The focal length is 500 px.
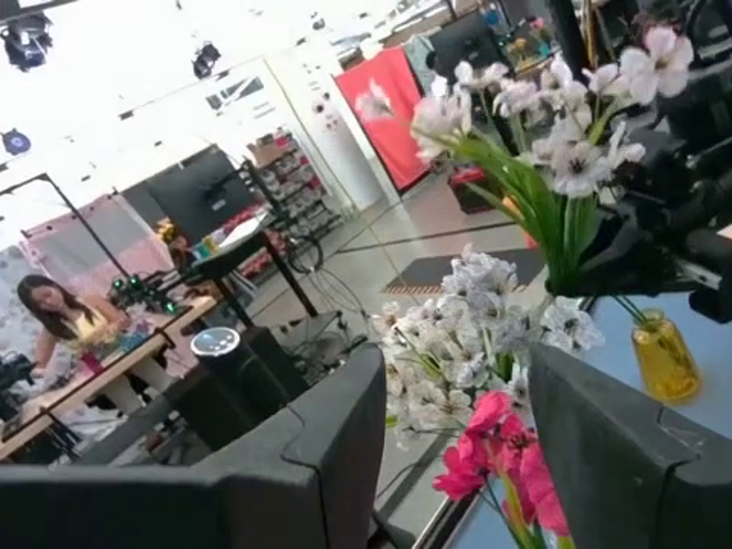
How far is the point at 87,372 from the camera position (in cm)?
259.9

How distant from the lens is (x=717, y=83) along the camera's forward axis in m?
0.35

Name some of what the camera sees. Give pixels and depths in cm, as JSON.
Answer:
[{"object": "person", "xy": [60, 311], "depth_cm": 277.4}, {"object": "yellow vase", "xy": [661, 354], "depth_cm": 55.7}, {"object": "held spray", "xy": [563, 105], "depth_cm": 30.3}]

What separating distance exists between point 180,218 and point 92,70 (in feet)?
8.58

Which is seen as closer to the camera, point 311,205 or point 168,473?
point 168,473

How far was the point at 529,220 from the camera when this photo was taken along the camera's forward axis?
0.34 meters

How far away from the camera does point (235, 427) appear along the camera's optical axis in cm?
257.7

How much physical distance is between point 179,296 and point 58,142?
2.46 metres

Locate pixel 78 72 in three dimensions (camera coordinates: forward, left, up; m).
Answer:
(4.617, 2.524, 1.786)

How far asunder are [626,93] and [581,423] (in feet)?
0.91

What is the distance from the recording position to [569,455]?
82 mm

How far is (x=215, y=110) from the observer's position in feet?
17.69

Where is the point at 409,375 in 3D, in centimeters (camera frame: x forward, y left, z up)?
(36.6, -3.3, -7.6)

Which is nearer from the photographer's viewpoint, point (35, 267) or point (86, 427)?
point (86, 427)

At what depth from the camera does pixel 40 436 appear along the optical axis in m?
2.48

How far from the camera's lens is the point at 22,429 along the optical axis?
2348 mm

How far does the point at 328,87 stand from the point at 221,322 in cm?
354.9

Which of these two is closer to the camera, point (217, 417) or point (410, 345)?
point (410, 345)
